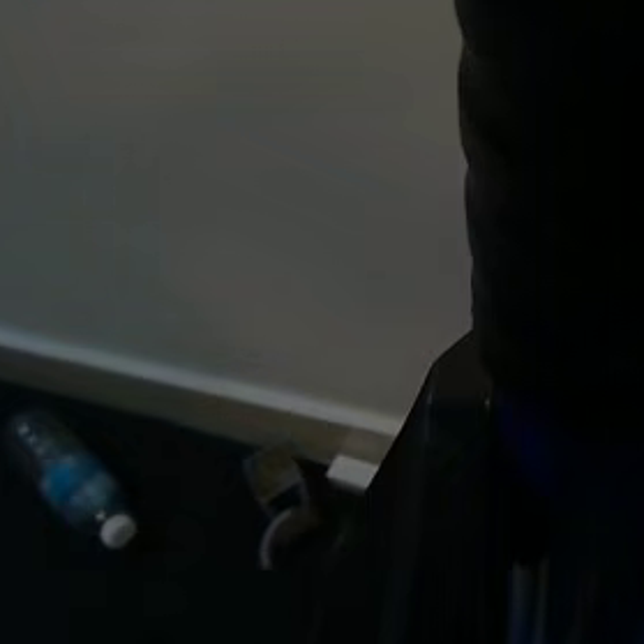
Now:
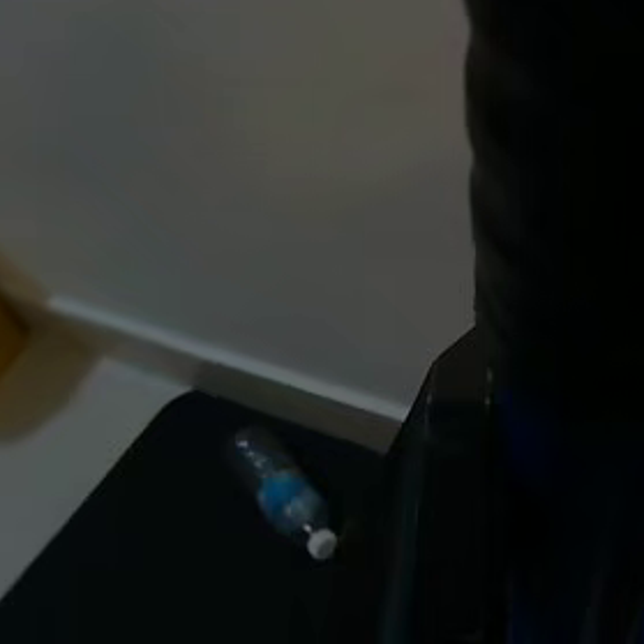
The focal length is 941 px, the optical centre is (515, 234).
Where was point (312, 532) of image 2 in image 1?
[106, 519]
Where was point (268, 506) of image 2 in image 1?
[54, 495]
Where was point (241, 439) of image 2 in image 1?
[20, 424]
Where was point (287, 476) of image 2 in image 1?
[75, 461]
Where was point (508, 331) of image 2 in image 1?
on the gripper
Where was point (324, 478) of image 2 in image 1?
[119, 460]
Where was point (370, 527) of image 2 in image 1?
on the gripper
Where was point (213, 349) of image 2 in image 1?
out of view
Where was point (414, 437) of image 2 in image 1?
on the gripper
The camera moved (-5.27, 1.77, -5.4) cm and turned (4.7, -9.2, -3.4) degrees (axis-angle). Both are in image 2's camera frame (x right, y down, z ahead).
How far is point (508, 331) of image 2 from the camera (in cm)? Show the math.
Match in image 1: it moves with the camera, so can't triangulate
Depth ≈ 6.9 cm
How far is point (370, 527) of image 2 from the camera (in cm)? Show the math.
Match in image 1: it moves with the camera, so can't triangulate
Depth ≈ 8.0 cm
